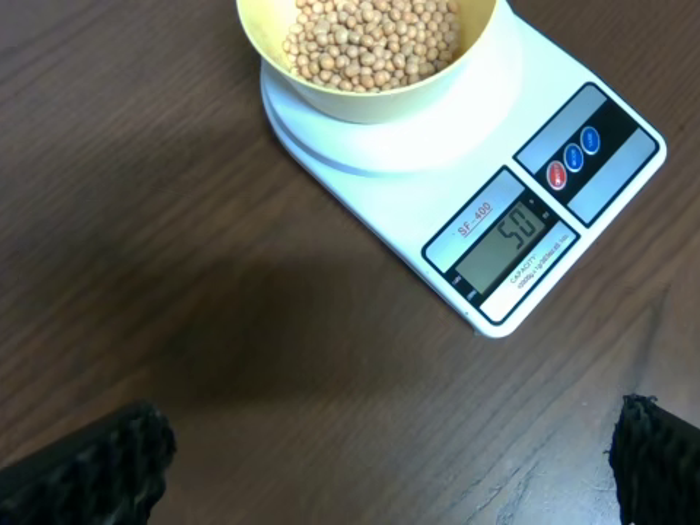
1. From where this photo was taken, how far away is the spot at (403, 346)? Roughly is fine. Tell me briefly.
246 mm from the camera.
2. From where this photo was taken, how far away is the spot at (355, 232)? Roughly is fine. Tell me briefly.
265 mm from the camera.
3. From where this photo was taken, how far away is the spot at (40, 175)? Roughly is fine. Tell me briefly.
294 mm from the camera.
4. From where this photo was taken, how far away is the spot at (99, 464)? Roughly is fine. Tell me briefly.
81 mm from the camera.
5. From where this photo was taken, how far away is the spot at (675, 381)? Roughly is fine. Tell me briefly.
228 mm from the camera.
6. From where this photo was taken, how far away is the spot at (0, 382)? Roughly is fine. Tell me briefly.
260 mm from the camera.
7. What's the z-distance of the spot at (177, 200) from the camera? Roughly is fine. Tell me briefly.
Depth: 281 mm.
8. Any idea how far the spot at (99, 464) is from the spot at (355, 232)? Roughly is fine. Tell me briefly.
About 195 mm apart.
